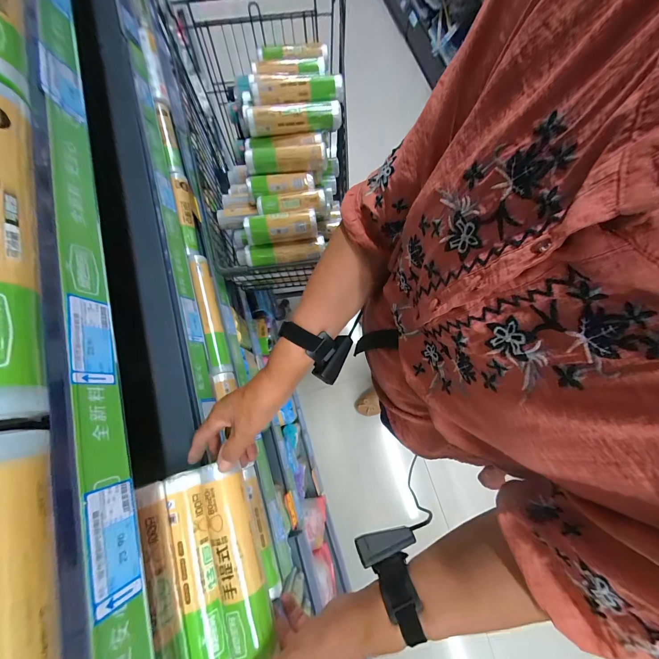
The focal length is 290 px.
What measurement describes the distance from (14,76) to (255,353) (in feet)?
2.448

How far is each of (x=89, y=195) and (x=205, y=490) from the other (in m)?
0.368

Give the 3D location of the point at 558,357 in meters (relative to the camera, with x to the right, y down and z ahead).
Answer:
(0.132, 0.016, 0.168)

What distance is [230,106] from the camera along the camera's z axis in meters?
0.902

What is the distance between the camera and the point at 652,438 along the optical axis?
140 millimetres

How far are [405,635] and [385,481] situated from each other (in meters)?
1.294

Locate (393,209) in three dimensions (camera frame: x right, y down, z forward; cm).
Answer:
(6.3, -11.9, 29.0)

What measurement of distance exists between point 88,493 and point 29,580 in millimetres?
54

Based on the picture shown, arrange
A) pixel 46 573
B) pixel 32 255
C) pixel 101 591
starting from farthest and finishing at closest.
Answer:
1. pixel 32 255
2. pixel 101 591
3. pixel 46 573

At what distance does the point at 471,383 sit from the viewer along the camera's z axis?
9.37 inches

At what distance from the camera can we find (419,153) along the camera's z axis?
247 mm

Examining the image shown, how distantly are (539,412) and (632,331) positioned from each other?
6.8cm

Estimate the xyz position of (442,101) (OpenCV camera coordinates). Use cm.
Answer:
(8.5, -17.0, 21.8)

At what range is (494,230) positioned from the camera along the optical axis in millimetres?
184

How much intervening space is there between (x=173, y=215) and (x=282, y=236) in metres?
0.229

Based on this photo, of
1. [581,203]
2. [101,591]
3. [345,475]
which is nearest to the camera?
[581,203]

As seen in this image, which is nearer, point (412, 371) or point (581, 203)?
point (581, 203)

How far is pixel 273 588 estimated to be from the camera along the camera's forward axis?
1.771 feet

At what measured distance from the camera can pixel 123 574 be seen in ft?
0.737

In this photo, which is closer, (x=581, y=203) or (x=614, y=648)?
(x=581, y=203)

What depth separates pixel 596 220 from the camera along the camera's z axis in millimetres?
122

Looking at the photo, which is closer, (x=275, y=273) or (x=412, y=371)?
(x=412, y=371)

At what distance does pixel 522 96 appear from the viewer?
0.537 ft
